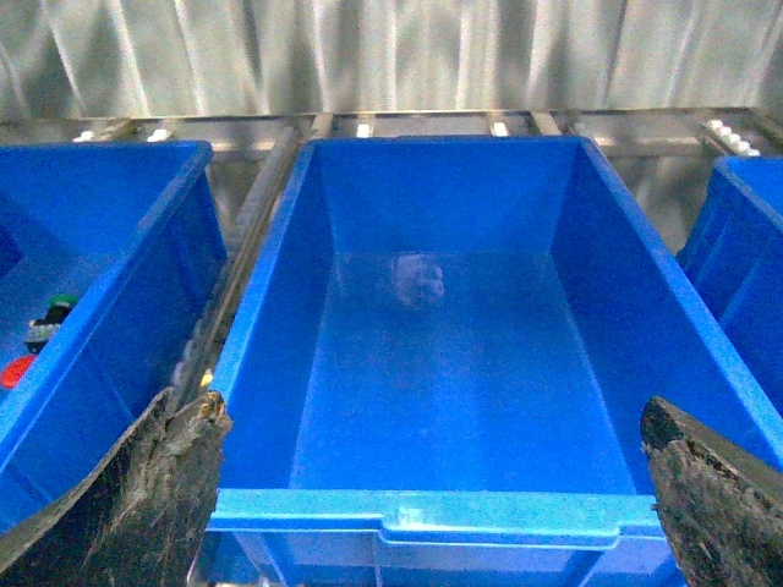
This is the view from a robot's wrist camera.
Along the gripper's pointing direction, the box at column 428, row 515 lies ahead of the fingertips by 7.9 cm.
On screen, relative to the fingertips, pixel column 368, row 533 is lower.
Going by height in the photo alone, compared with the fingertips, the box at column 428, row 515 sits lower.
